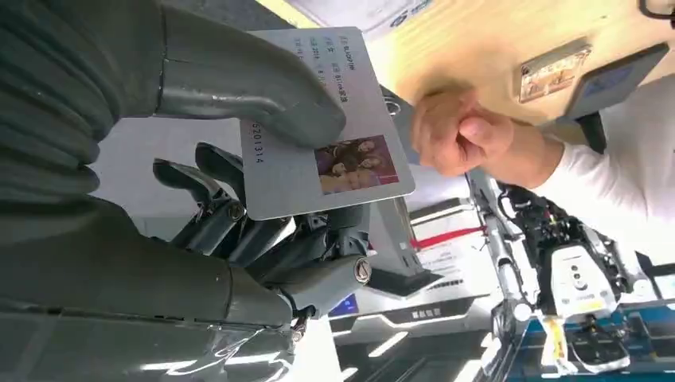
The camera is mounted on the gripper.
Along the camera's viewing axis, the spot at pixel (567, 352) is 1.82 meters out.
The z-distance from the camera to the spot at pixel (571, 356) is 1.81 meters.
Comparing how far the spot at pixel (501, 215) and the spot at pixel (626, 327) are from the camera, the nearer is the spot at pixel (501, 215).
